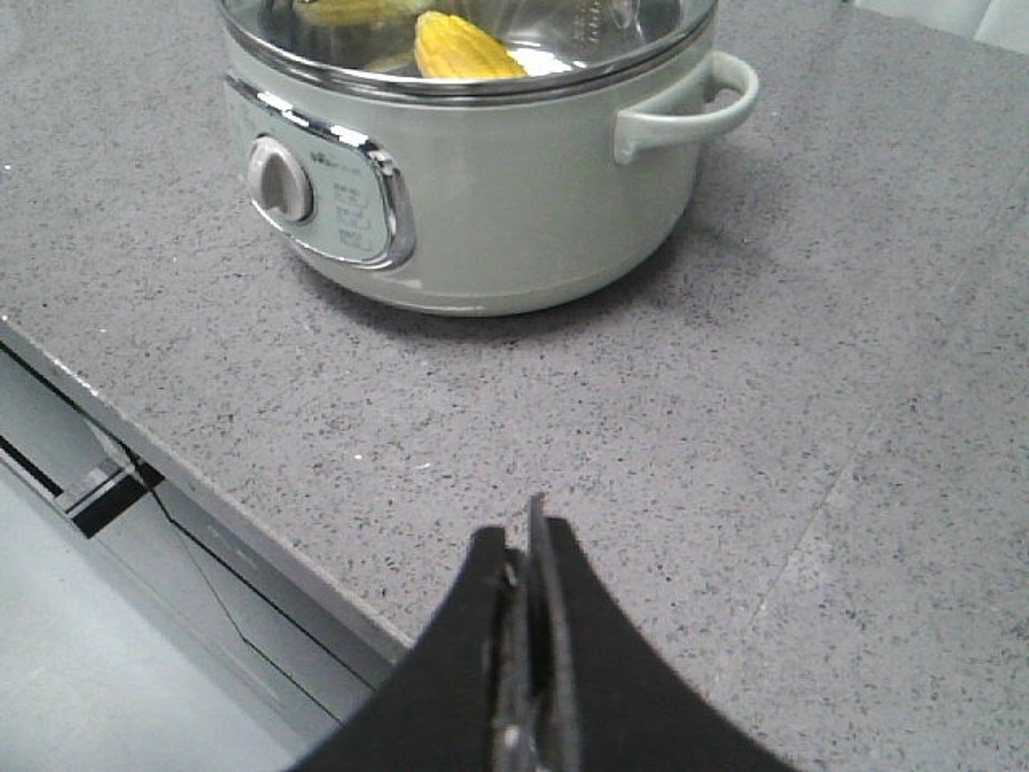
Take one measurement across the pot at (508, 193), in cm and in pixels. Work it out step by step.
Real size ≈ 22.5 cm
Edge pixels: (237, 157), (696, 157)
Size in pixels = 696 - 237 = 459 px
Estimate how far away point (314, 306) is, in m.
0.42
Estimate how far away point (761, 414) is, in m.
0.38
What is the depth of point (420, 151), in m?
0.32
